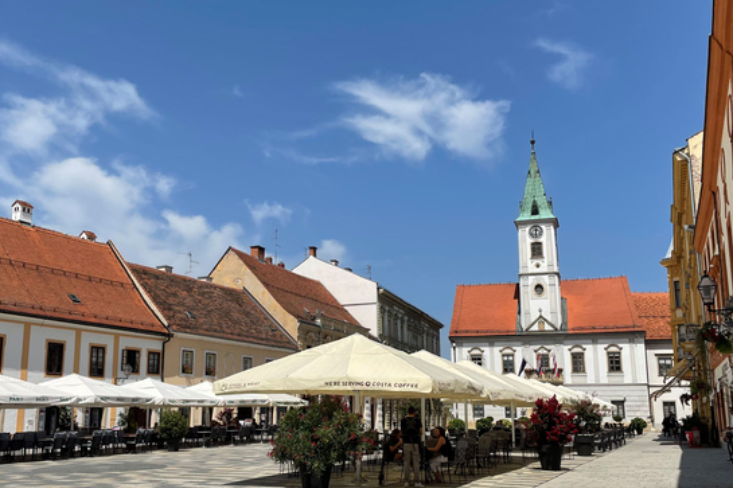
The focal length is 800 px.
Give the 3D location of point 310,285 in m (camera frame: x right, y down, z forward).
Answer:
(-4.45, 3.26, 62.66)

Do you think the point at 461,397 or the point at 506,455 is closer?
the point at 461,397

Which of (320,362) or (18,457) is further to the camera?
(18,457)

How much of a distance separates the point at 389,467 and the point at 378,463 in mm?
1789

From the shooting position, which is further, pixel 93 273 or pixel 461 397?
pixel 93 273

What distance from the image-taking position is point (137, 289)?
136 feet

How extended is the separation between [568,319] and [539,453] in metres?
48.3

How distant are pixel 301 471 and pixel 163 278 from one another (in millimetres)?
32181

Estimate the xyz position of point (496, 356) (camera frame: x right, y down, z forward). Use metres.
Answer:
(11.10, 9.64, 69.40)

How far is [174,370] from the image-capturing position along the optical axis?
40.1 metres

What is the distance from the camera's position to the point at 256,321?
49411 mm

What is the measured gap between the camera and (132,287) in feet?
136

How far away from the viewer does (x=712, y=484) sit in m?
17.6

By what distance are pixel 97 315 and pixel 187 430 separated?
8515mm

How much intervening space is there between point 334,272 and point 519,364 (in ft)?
56.6

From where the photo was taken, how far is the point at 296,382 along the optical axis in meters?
14.3

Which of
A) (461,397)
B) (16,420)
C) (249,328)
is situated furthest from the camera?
(249,328)

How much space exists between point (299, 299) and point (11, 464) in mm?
35176

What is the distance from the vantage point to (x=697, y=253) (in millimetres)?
35059

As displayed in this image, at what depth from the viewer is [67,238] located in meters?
40.7

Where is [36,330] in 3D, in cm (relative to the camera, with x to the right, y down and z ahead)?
(-1354, 354, 3224)

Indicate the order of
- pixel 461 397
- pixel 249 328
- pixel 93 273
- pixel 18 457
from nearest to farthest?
1. pixel 461 397
2. pixel 18 457
3. pixel 93 273
4. pixel 249 328

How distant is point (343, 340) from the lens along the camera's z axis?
16366 millimetres
